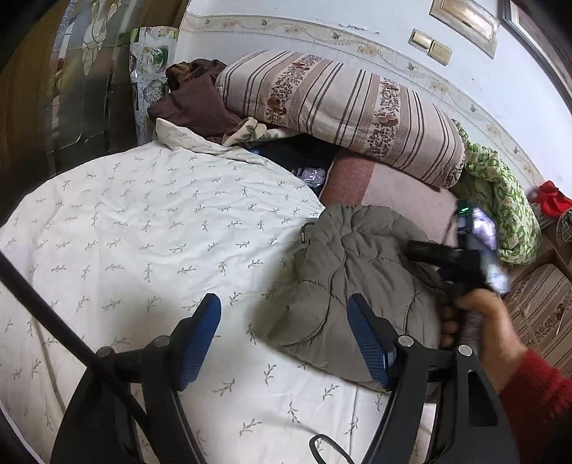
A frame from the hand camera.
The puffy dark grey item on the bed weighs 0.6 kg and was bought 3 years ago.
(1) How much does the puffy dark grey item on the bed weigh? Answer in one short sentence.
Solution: It weighs 0.6 kg.
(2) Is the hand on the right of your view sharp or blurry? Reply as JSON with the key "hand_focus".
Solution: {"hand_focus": "blurry"}
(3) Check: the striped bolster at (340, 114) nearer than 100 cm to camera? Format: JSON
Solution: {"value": true}
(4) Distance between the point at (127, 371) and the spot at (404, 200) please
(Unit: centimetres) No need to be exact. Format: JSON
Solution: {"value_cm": 62}
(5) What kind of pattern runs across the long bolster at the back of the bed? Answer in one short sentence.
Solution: It has stripes, with ornate patterned bands between some of them.
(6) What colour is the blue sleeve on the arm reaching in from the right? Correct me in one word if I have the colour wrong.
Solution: Red
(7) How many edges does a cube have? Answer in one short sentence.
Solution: A cube has 12 edges.
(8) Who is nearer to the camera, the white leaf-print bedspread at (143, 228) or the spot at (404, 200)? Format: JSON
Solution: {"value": "white leaf-print bedspread"}
